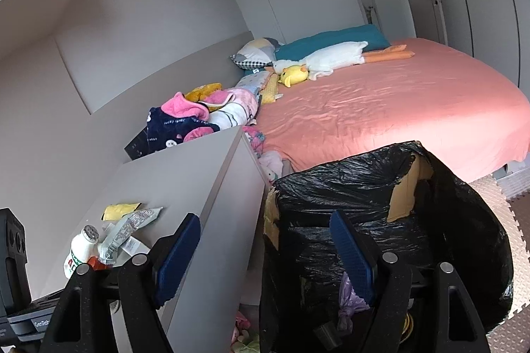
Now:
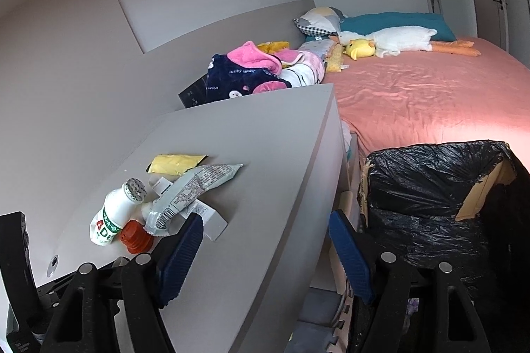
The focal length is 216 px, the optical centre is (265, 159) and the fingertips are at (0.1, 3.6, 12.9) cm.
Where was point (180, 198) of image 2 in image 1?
[119, 236]
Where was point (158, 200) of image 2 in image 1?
[106, 239]
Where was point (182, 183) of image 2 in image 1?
[120, 225]
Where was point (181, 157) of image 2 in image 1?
[123, 206]
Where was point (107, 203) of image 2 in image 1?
[73, 246]
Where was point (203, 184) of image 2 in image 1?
[134, 225]
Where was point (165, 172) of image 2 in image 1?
[114, 219]
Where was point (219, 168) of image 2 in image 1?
[145, 212]
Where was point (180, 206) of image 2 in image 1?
[120, 242]
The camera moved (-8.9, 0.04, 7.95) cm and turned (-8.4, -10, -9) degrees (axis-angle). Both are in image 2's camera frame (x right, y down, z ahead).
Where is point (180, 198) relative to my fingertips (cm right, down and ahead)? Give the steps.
In image 1: (119, 236)
Lens distortion: too large to triangulate
Depth by eye ≈ 21.4 cm
Right of the camera ≈ -9.1 cm
Down from the camera ≈ 4.1 cm
Offset = (right, down, depth) − fingertips = (-9.1, 4.1, 21.4) − (0.1, 3.6, 12.9) = (-9.2, 0.5, 8.5) cm
Between the fingers? no
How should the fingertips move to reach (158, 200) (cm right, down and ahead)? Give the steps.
In image 1: (106, 239)
Lens distortion: too large to triangulate
Depth by eye ≈ 21.0 cm
Right of the camera ≈ -11.6 cm
Down from the camera ≈ 4.4 cm
Offset = (right, down, depth) − fingertips = (-11.6, 4.4, 21.0) − (0.1, 3.6, 12.9) = (-11.7, 0.8, 8.1) cm
Between the fingers? no
